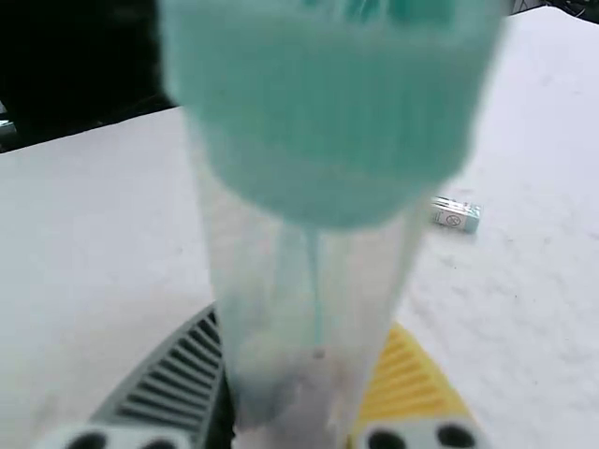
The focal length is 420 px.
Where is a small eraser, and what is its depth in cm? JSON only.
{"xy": [456, 213], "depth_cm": 30.6}
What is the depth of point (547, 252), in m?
0.284
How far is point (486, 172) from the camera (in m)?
0.353
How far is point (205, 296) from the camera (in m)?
0.281
